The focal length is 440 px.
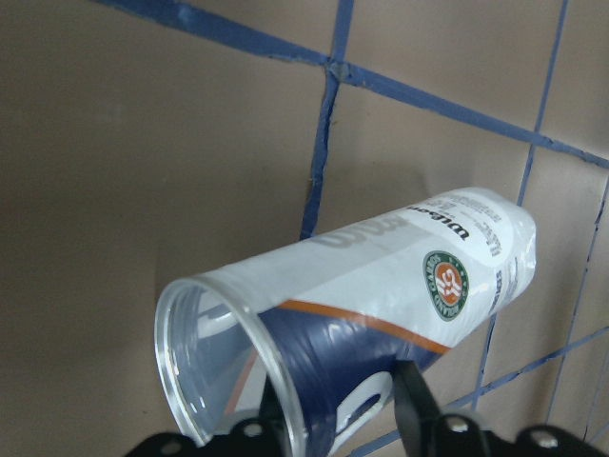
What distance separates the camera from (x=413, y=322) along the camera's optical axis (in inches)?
6.34

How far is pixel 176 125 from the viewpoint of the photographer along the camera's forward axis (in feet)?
0.56

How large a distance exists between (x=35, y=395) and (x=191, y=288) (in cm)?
6.8

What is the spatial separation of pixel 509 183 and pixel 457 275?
0.21 m

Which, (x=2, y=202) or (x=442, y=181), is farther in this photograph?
(x=442, y=181)

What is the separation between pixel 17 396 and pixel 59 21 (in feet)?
0.42

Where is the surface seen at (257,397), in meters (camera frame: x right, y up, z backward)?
(-0.020, -0.066, -0.170)

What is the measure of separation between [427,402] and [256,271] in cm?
6.6

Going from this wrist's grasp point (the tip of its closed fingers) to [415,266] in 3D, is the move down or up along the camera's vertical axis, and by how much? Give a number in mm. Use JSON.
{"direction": "up", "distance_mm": 43}

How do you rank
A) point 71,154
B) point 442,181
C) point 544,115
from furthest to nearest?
point 544,115
point 442,181
point 71,154

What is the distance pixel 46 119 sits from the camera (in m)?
0.14

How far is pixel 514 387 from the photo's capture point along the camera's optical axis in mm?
480

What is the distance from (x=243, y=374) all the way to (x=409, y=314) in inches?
2.78

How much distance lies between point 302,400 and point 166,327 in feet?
0.23

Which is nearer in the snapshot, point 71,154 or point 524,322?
point 71,154

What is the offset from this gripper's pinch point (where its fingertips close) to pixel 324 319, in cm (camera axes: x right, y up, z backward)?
(-0.7, 2.9, 2.1)

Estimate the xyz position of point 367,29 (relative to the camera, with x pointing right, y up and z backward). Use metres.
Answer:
(0.030, 0.101, -0.223)

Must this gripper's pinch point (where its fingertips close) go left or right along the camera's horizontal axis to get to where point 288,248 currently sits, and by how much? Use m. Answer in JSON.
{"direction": "left", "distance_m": 0.019}

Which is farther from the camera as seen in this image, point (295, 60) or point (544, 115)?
point (544, 115)

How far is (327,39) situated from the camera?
20.8 centimetres

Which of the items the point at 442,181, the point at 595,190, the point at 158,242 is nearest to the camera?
the point at 158,242

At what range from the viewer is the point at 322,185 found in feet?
0.75

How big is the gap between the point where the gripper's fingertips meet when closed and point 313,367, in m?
0.04

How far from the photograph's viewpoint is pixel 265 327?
0.13m

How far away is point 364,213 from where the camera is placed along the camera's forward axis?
10.00 inches

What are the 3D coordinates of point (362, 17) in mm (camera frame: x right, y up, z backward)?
(27, 105, -219)

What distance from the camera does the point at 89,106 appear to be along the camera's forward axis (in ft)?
0.49
